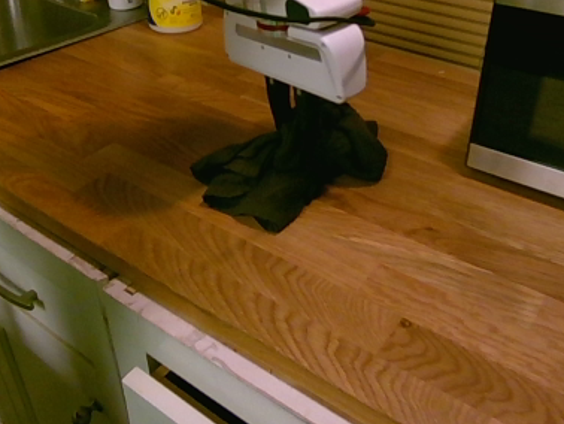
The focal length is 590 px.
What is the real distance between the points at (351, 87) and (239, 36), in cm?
16.7
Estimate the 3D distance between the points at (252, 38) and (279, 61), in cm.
4.9
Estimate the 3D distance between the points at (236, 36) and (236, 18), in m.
0.02
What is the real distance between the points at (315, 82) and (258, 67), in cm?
9.5
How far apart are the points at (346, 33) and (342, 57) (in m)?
0.02
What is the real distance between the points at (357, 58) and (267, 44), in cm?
11.3
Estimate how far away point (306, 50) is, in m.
0.60
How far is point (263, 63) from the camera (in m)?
0.66
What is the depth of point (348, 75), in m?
0.57
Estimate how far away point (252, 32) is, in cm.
65.8
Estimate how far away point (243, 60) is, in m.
0.69
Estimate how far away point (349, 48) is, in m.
0.57
